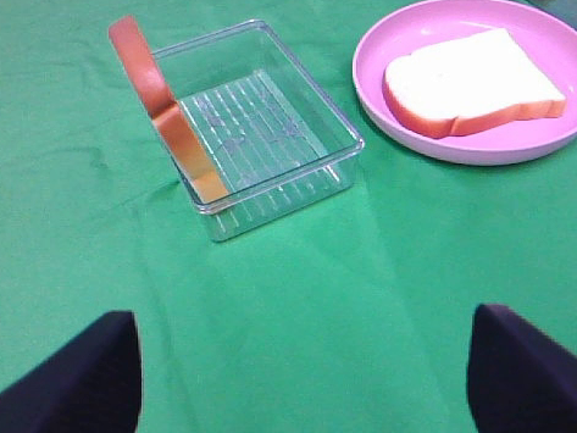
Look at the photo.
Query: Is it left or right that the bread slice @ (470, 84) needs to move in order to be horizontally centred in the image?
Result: left
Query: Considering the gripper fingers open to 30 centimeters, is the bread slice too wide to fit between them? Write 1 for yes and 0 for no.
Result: 0
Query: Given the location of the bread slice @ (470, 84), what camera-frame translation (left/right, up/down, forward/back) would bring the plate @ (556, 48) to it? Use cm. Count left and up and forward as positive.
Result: +8.8, -3.9, -3.8
